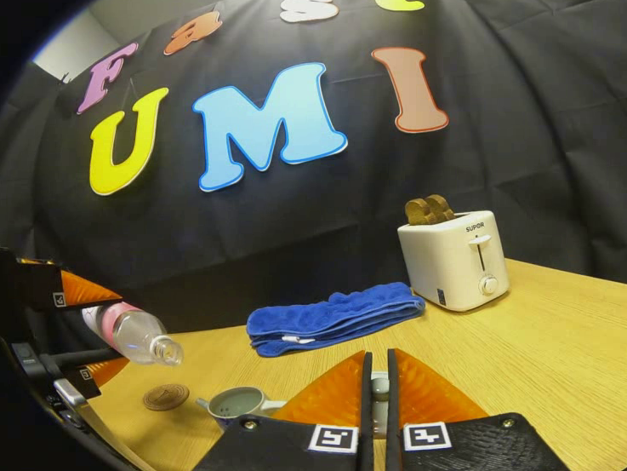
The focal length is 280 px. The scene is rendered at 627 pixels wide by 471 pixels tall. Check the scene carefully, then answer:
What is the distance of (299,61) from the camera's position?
65.4 cm

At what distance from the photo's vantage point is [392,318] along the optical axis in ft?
1.417

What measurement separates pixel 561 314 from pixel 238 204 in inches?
26.71

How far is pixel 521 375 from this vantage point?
16.9 cm

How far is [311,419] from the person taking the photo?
3.04 inches

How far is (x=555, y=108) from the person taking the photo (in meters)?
0.394

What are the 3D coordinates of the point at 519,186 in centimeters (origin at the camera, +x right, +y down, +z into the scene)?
(52.5, -15.1, 54.6)

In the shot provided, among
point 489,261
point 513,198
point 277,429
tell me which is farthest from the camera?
point 513,198

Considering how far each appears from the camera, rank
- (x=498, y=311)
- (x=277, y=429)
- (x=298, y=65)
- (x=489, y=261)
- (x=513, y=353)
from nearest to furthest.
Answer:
(x=277, y=429) → (x=513, y=353) → (x=498, y=311) → (x=489, y=261) → (x=298, y=65)

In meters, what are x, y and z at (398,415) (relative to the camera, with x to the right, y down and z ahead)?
(0.025, 0.073, 0.073)

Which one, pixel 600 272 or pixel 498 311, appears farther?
pixel 600 272

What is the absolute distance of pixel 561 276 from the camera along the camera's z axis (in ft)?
1.072

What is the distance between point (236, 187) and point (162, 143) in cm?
30.3

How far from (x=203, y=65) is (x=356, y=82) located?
0.516 meters

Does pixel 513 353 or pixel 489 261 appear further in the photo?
pixel 489 261

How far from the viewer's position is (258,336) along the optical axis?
1.551 ft

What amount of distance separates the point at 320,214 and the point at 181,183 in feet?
1.263

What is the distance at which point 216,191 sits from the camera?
0.648 meters

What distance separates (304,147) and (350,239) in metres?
0.278

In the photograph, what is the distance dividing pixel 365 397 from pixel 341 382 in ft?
0.054

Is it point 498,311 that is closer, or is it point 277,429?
point 277,429

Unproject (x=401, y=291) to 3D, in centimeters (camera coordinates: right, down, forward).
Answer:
(17.4, 12.9, 51.3)

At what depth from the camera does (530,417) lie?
111 millimetres
